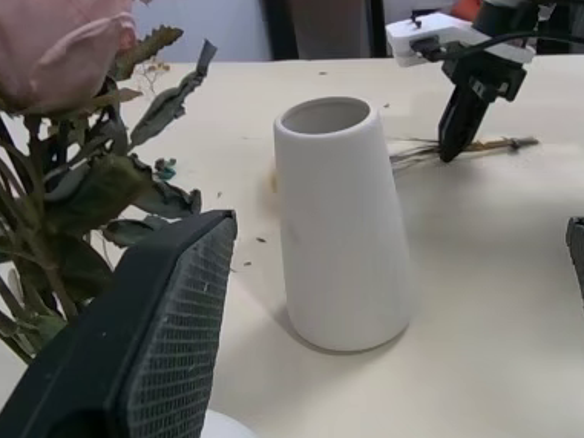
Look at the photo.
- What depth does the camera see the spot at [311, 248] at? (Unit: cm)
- Approximately 34.2 cm.
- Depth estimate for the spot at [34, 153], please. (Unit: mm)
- Approximately 165 mm.
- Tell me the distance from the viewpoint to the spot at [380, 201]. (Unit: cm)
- Approximately 33.2 cm.
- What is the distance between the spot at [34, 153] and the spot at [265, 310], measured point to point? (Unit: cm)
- Approximately 28.1 cm.
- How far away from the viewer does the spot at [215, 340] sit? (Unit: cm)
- Approximately 9.6 cm.
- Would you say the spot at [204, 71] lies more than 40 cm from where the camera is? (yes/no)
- No.
